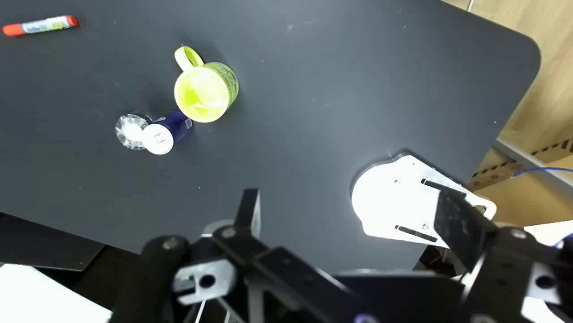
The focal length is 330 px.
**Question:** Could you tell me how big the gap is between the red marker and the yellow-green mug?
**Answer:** 19.6 cm

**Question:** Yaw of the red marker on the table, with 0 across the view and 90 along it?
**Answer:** 8 deg

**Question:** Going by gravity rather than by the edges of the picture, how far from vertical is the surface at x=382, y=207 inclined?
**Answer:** 90 deg

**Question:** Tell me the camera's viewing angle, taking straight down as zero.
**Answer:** 23 deg

